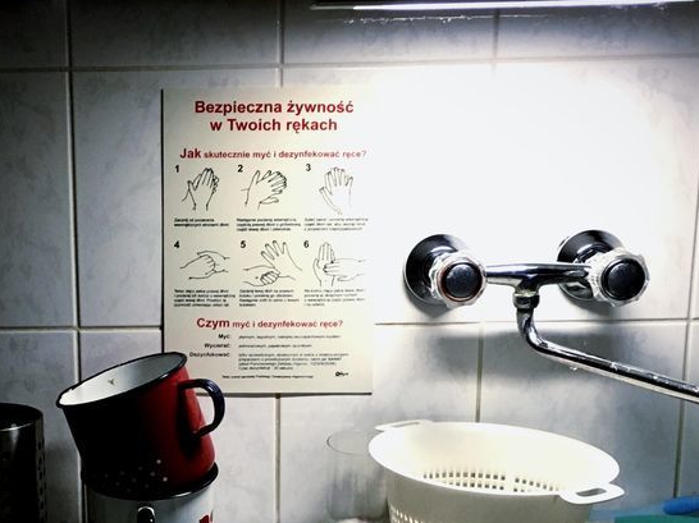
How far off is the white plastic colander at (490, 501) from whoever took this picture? 1.33m.
